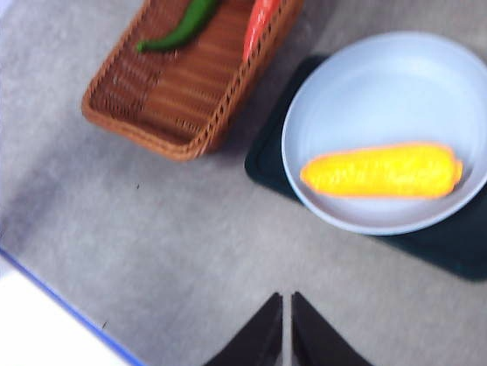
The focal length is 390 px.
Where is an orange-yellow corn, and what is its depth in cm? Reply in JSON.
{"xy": [383, 171], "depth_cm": 33.3}
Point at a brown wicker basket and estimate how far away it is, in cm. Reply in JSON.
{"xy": [172, 96], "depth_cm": 49.0}
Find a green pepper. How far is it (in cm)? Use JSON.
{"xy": [181, 27], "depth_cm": 48.6}
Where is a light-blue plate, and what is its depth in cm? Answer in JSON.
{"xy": [392, 79], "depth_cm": 40.4}
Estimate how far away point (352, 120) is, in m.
0.41
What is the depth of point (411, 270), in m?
0.34
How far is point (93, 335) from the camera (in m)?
0.42
